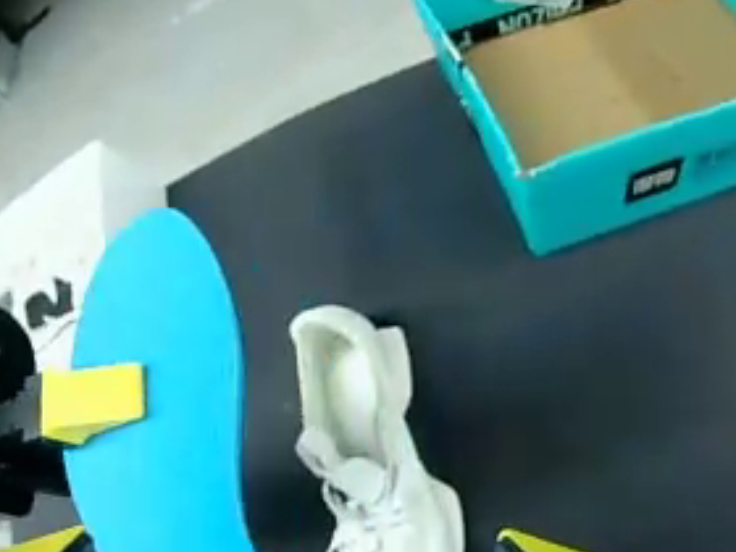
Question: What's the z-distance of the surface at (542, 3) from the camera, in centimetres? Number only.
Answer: 58.4

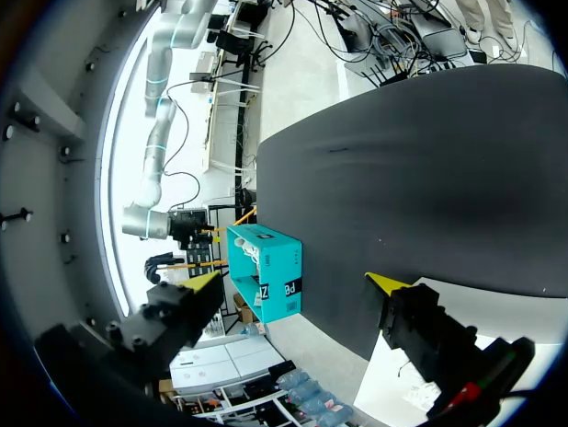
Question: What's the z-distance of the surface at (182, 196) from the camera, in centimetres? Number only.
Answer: 288.7

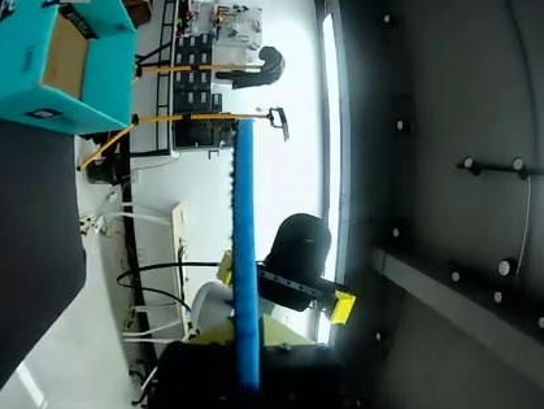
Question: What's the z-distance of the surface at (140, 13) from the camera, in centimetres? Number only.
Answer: 228.0

